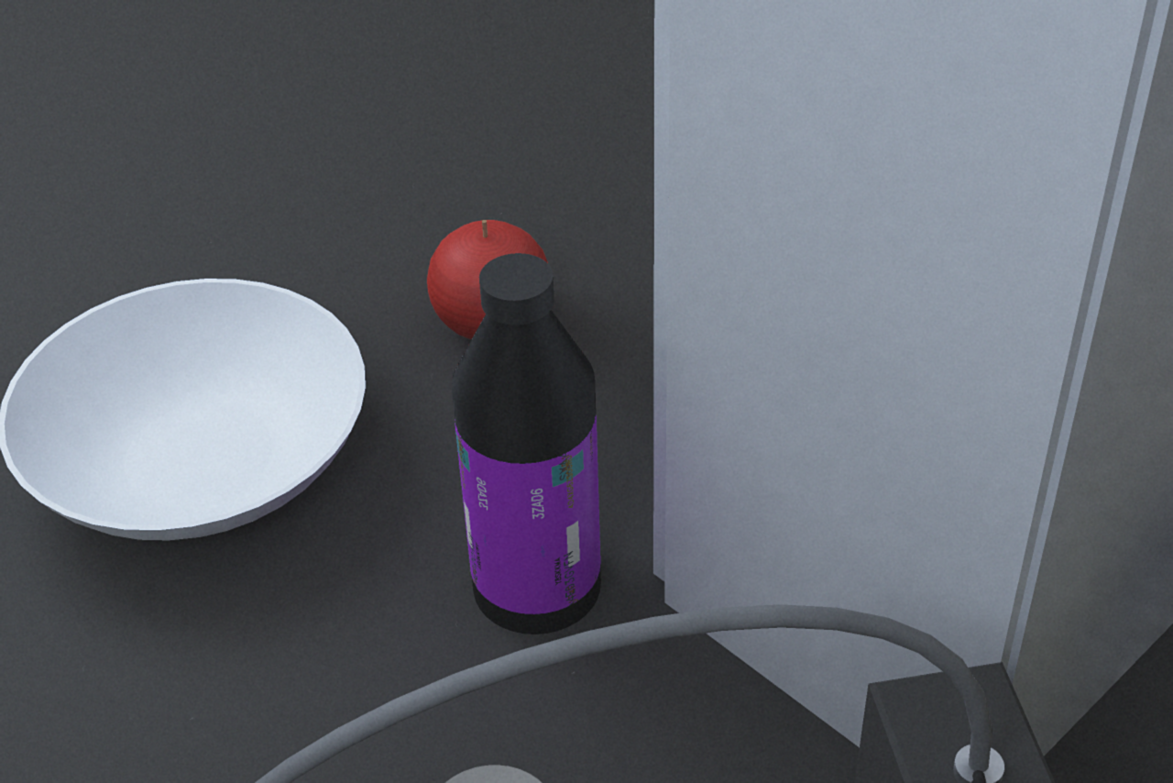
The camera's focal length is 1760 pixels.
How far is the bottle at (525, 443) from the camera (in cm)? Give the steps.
Actual size ≈ 6.0 cm
Edges: (457, 446), (596, 441)
Size in pixels = √((596 − 457)² + (446 − 441)²) = 139 px
Depth = focal length × actual size ÷ size in pixels = 1760 × 6.0 ÷ 139 = 76.0 cm
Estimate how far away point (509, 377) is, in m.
0.72
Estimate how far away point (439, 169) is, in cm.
108.9
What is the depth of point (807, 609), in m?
0.54
